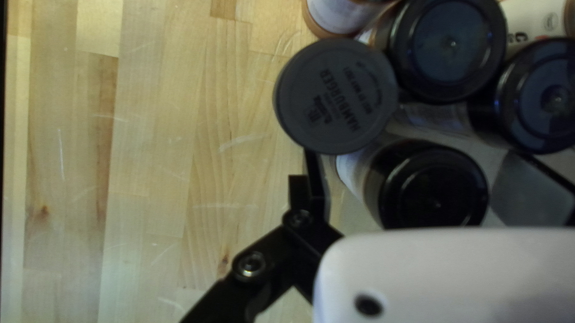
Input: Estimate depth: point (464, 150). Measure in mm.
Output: 237
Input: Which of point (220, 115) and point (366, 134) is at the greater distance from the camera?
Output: point (220, 115)
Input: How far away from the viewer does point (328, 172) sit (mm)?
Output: 233
